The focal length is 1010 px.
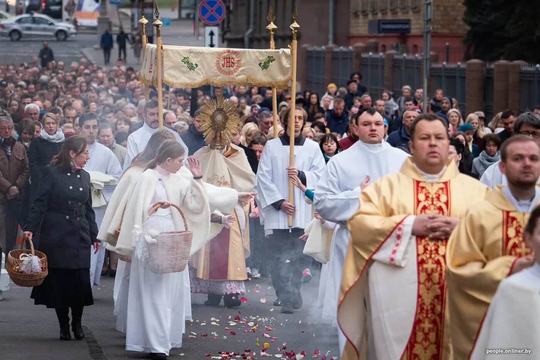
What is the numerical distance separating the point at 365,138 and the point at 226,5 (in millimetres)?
46889

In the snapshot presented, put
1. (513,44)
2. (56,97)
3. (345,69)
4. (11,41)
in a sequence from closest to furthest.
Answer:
(56,97)
(513,44)
(345,69)
(11,41)

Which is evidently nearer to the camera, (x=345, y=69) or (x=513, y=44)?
(x=513, y=44)

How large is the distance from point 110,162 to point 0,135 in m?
1.62

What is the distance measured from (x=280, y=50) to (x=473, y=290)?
6.28m

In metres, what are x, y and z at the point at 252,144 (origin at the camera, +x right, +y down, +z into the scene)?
(-0.22, -0.45, 12.82)

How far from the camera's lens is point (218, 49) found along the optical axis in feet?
35.5

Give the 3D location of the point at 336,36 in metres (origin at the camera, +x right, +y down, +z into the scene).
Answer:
(3.01, -6.51, 45.88)

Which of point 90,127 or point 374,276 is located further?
point 90,127

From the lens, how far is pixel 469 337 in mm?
5188

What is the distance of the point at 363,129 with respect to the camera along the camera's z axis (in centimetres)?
721

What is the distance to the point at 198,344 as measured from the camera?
8727mm

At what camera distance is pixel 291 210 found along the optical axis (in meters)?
10.2

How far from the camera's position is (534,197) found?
5008 millimetres

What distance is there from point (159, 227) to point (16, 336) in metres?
1.86

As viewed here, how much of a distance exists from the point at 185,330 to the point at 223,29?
48.3m

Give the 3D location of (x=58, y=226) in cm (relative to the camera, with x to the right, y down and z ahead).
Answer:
(-182, 40, 871)

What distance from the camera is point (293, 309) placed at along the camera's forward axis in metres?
10.3

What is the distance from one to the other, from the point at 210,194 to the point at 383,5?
35.7 m

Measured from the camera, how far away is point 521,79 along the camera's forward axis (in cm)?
2127

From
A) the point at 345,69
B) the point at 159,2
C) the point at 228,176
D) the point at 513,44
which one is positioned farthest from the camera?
the point at 159,2

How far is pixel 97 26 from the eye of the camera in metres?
65.3

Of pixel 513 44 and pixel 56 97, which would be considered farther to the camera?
pixel 513 44
